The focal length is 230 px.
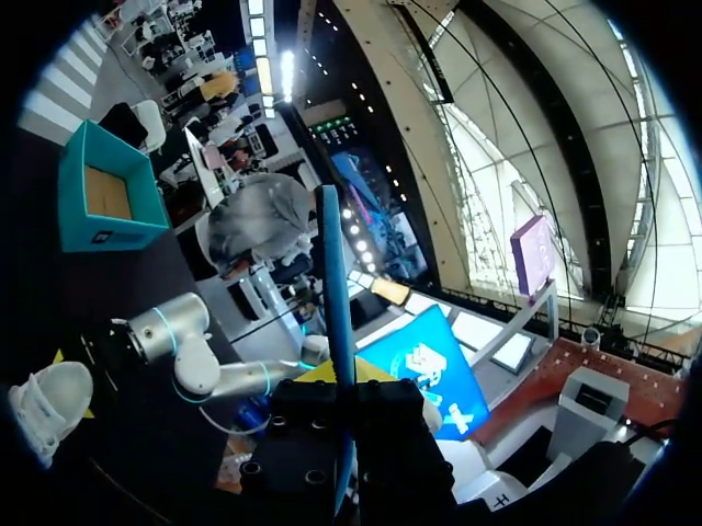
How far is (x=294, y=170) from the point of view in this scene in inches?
217.70

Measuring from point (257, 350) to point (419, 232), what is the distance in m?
4.926

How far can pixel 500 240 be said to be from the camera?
183.63 inches

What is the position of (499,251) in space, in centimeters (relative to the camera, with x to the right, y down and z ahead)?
(353.0, -40.1, 460.0)

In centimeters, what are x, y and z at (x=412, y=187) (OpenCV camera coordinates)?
(170.6, -214.5, 574.4)

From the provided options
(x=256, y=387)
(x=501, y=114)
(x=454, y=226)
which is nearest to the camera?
(x=256, y=387)

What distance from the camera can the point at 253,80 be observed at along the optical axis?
3.863m

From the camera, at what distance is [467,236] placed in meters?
5.493

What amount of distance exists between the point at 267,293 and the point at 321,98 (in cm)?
582.1

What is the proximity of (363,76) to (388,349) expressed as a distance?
20.942 ft

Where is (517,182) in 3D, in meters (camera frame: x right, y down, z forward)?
(3.446, -1.765, 3.585)

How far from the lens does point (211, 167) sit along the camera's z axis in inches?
75.63

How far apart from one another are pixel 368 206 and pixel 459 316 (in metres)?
3.643

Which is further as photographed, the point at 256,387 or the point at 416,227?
the point at 416,227

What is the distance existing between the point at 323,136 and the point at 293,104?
133.4cm

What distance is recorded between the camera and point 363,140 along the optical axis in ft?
18.837

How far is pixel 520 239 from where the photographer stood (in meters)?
1.561

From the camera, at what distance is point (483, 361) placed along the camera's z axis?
5.371 feet

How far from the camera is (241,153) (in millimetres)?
2854

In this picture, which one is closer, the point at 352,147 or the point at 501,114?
the point at 501,114

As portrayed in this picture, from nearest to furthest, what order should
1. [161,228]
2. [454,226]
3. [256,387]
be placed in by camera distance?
[256,387]
[161,228]
[454,226]

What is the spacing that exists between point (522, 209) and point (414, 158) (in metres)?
2.820

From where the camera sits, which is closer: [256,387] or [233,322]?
[256,387]
